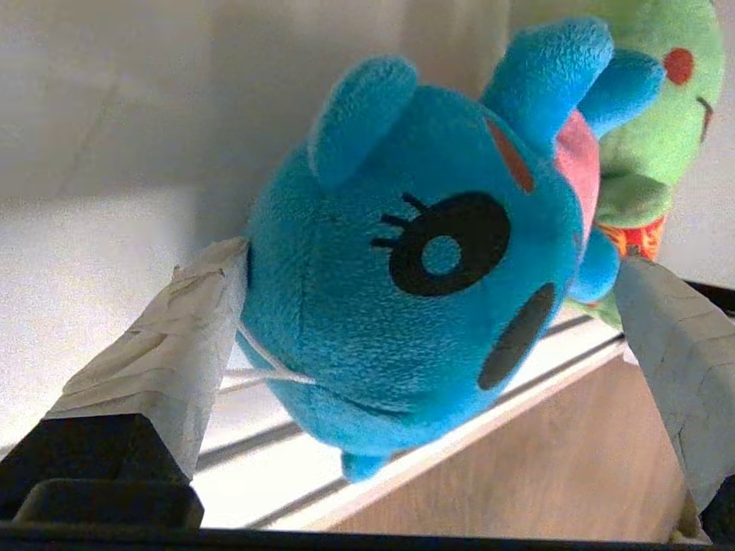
Relative to the camera, the point at (351,422) sits at a depth of 0.14 m.
The z-distance from the camera to the point at (693,244) is 0.51 m.
Along the camera's viewing axis, the point at (720,458) is 0.08 m out.
Ranking the point at (443,126) and the point at (641,150) by depth, the farther comes out as the point at (641,150).
